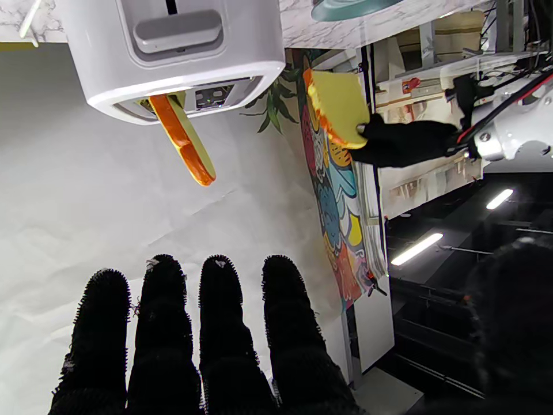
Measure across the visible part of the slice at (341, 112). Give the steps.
Real size: about 12.1 cm
Opposite edges: (329, 72), (352, 149)
Size in the image = sqrt((352 - 329)^2 + (149 - 72)^2) = 80 px
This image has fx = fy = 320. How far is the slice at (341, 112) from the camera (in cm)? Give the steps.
Distance from the camera = focal length * real size / size in the image = 320 * 12.1 / 80 = 48.4 cm
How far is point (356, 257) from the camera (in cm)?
137.3
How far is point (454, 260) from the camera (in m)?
3.95
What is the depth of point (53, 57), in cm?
65.4
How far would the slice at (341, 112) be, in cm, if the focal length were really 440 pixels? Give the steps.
Distance from the camera = focal length * real size / size in the image = 440 * 12.1 / 80 = 66.5 cm
